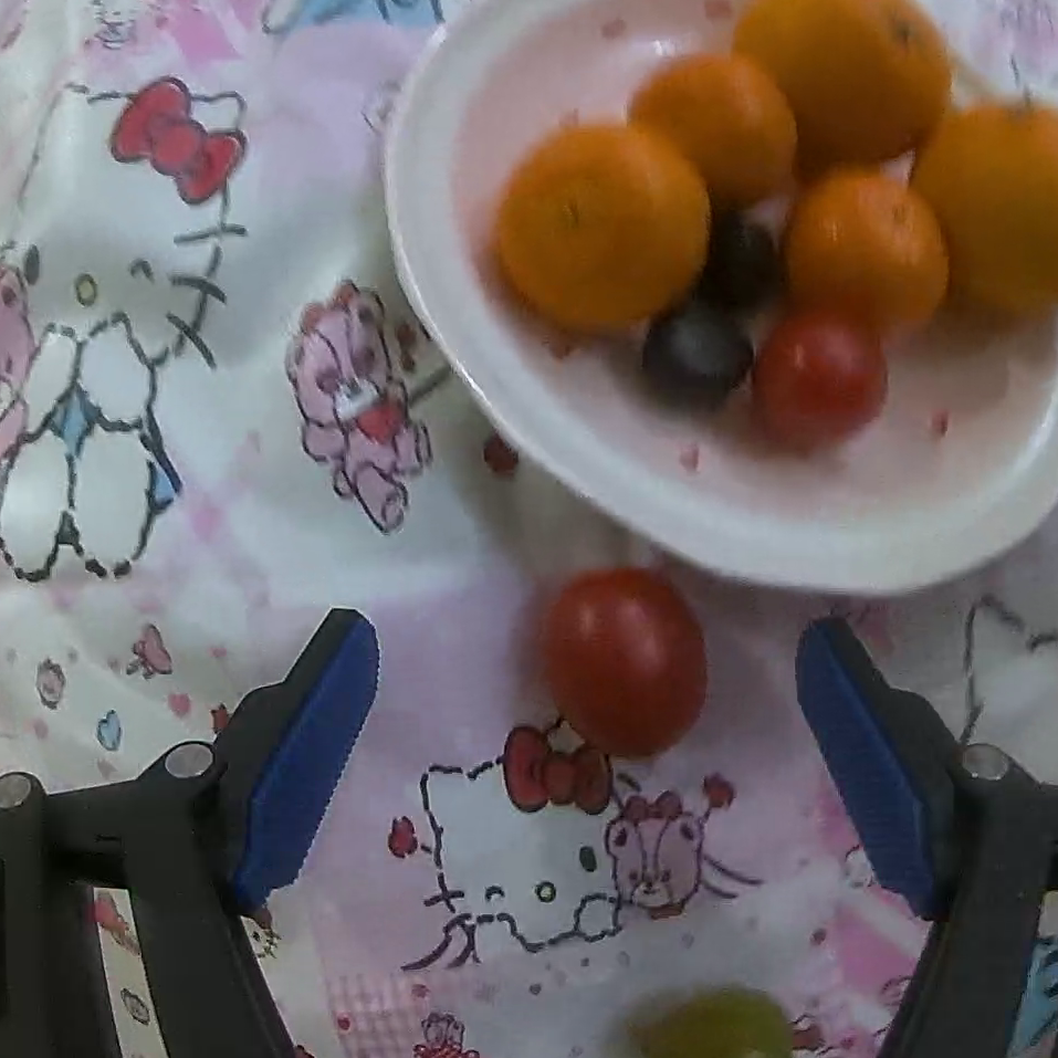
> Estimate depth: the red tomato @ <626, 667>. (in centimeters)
12.0 cm
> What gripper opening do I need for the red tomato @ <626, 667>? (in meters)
0.031 m
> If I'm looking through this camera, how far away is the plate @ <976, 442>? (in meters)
0.153 m
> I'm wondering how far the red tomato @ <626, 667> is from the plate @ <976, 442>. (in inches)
4.2 in
